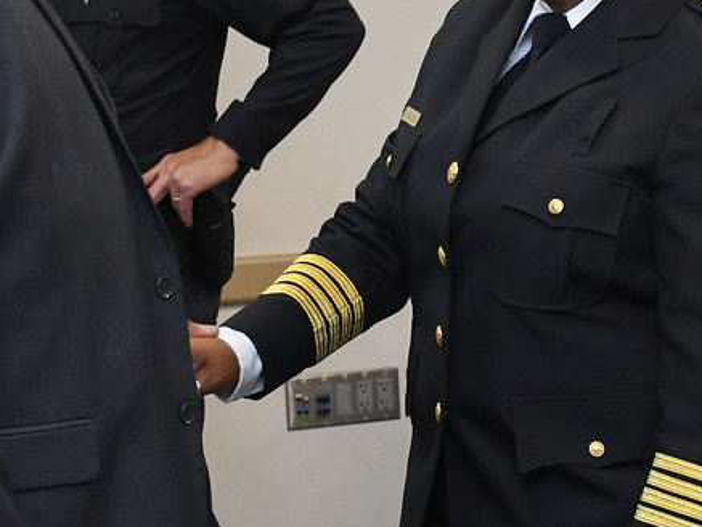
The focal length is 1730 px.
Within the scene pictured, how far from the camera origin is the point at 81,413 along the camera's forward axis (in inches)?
57.0

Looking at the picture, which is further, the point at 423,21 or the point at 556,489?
the point at 423,21

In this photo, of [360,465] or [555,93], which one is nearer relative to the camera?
[555,93]

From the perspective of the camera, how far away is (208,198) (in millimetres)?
3303

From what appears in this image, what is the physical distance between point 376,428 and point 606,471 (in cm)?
262

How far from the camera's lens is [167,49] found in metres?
3.33

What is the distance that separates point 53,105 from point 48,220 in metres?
0.10

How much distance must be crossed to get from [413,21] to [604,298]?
8.58 feet

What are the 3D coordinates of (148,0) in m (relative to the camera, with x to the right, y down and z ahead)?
(-0.39, -0.50, 3.28)

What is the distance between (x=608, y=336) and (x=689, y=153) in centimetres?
22

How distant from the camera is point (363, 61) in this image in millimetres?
4434

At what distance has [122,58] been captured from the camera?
10.8 ft

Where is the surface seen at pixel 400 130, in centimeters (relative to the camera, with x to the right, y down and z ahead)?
(6, -17, 224)

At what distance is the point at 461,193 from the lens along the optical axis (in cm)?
203

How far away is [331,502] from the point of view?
4524mm

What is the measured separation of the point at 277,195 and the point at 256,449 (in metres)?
0.65

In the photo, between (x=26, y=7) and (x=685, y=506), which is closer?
(x=26, y=7)

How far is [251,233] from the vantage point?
4.41m

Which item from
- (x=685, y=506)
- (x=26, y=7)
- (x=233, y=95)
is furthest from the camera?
(x=233, y=95)

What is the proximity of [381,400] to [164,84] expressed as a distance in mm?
1475

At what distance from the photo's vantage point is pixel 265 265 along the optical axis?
14.3 ft

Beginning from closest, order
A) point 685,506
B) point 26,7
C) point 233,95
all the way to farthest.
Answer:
point 26,7 → point 685,506 → point 233,95

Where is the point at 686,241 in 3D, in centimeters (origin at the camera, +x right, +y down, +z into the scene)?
(36, -2, 187)
